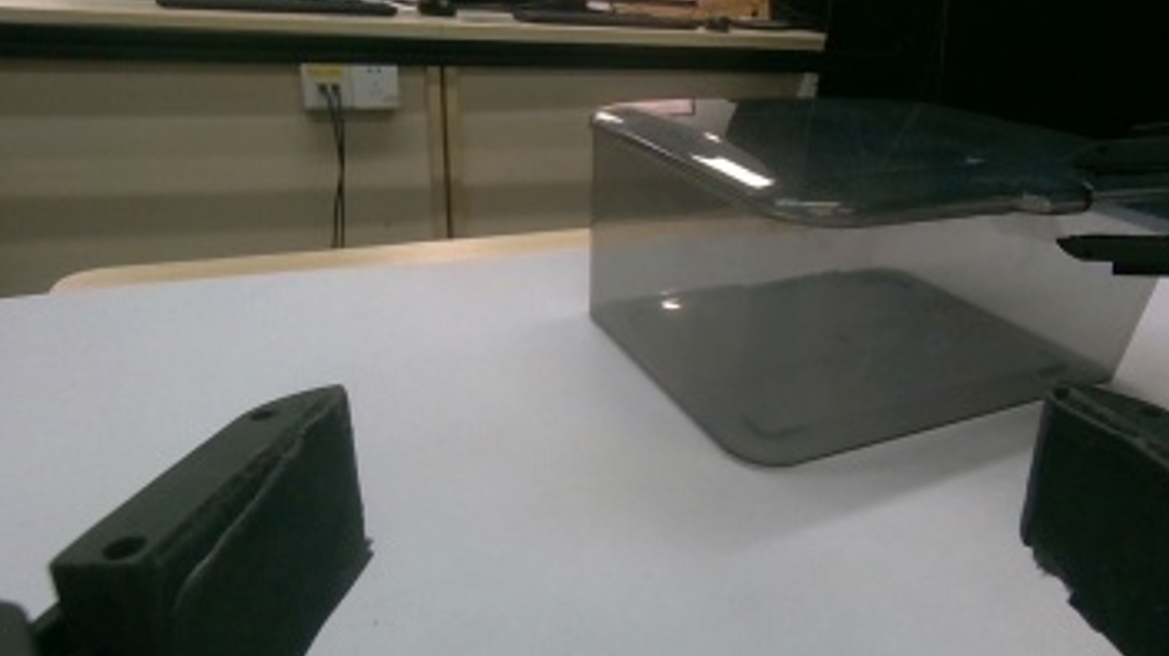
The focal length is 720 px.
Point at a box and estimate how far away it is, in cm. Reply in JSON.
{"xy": [839, 293], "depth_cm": 24.0}
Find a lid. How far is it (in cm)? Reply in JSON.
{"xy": [832, 160], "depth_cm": 26.5}
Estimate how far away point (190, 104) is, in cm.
123.3
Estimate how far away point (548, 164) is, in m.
1.598
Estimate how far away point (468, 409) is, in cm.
29.4
